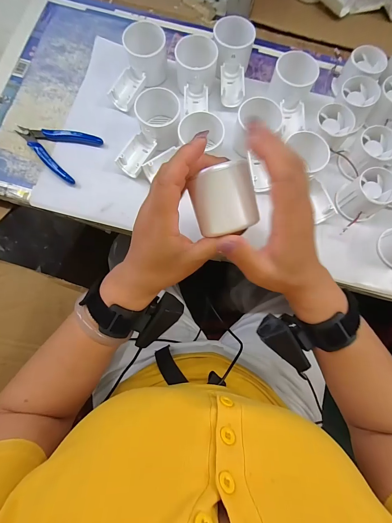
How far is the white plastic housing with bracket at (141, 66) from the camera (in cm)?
37.9
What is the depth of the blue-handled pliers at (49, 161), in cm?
37.4
